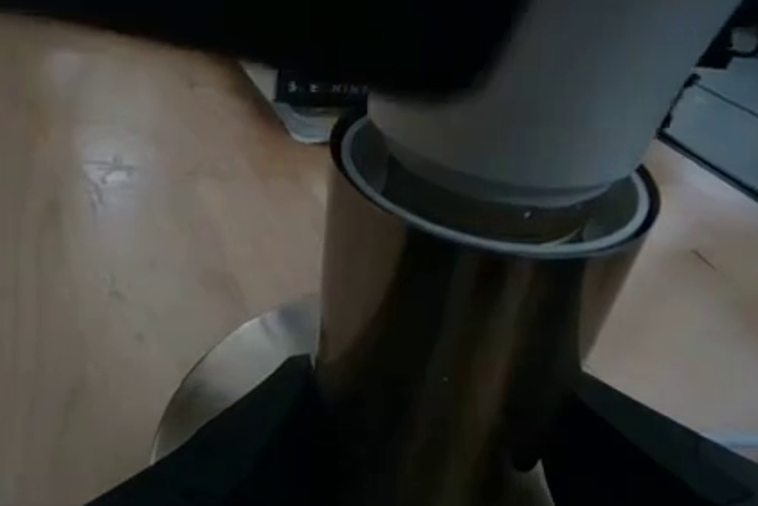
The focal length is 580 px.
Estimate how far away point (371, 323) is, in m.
0.076
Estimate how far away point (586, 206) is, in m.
0.069
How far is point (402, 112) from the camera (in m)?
0.064
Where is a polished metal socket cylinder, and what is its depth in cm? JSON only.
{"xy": [461, 314], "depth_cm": 7.1}
